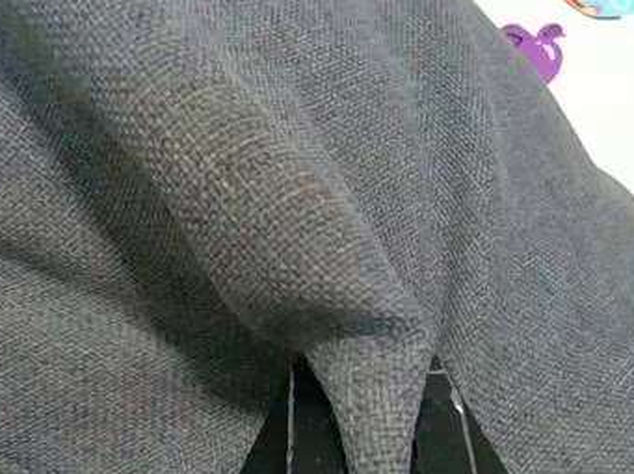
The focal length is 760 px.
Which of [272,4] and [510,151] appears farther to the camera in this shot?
[510,151]

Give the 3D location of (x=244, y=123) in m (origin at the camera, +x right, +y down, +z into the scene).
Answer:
(-0.008, -0.013, 0.086)

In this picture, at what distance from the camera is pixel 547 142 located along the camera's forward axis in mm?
156

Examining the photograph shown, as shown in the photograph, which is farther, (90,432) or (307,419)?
(90,432)

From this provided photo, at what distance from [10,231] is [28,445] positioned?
0.030 m

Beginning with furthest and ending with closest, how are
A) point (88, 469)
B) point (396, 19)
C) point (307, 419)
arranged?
point (396, 19), point (88, 469), point (307, 419)

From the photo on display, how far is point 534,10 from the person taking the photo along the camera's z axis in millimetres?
562

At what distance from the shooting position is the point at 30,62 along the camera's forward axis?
9.5cm

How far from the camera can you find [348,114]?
0.120 m

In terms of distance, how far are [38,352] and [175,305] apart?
20 millimetres

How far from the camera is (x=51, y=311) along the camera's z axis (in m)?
0.108

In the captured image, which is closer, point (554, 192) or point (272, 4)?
point (272, 4)

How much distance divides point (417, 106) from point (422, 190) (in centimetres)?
1.7

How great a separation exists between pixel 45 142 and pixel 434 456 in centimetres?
6.5

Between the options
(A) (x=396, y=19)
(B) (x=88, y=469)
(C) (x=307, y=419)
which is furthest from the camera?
(A) (x=396, y=19)

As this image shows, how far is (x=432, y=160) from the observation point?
0.414 ft

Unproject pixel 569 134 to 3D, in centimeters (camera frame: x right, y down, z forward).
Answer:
(5.3, -2.1, 16.4)

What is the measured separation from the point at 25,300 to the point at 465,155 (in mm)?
73

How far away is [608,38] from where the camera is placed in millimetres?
534

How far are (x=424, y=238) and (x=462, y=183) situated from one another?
0.014m

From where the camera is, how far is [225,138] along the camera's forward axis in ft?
0.280

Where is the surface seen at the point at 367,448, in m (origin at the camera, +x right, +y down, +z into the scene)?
(0.005, 0.022, 0.078)

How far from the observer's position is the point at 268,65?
114 mm
